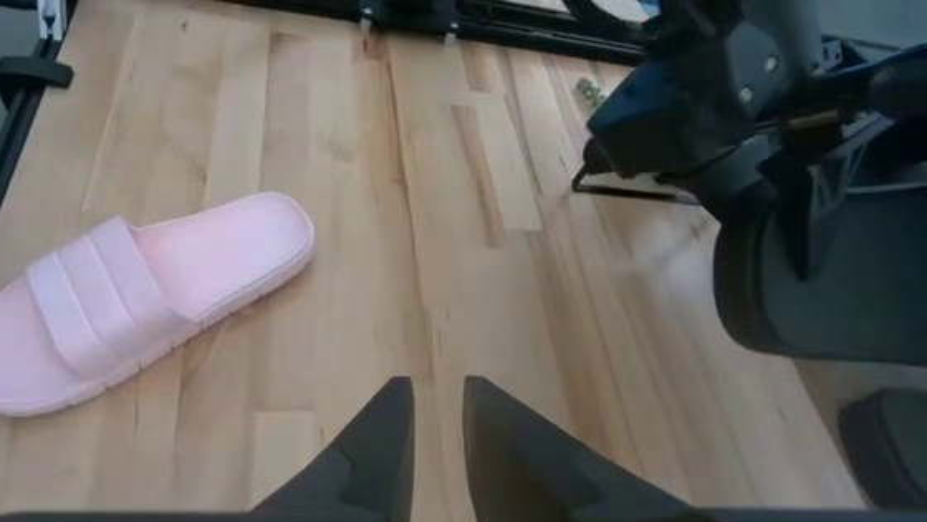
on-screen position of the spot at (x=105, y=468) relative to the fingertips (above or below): below
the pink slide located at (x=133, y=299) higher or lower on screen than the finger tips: higher
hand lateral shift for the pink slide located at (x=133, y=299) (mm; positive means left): 175
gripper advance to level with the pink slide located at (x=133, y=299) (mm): 220
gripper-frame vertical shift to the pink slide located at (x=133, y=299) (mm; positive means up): -62
